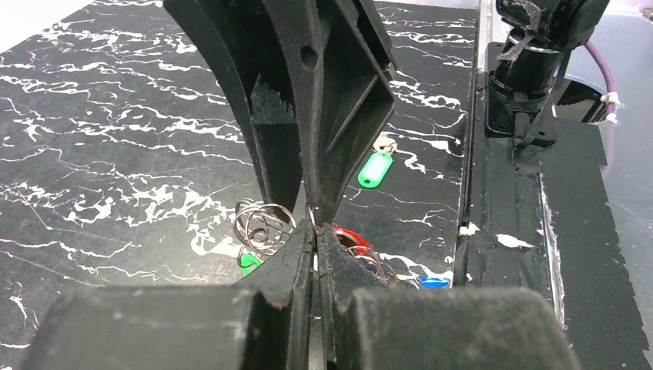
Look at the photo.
farther from camera: the spot at pixel <44, 341> or the spot at pixel <554, 25>?
the spot at pixel <554, 25>

Distance from the spot at pixel <80, 179> to the spot at pixel <160, 136>?
approx. 0.090 metres

From where this photo was taken, how far away is the spot at pixel <160, 136>?
approx. 0.376 metres

Check the photo: how much farther is the spot at pixel <493, 92> than the spot at pixel <151, 255>?
approx. 0.115 metres

closest to cam between the spot at pixel <591, 69> and the spot at pixel <80, 179>?
the spot at pixel <80, 179>

Based on this photo, what's the distance between the spot at pixel <151, 255> and the spot at pixel <44, 341>?
approx. 0.279 metres

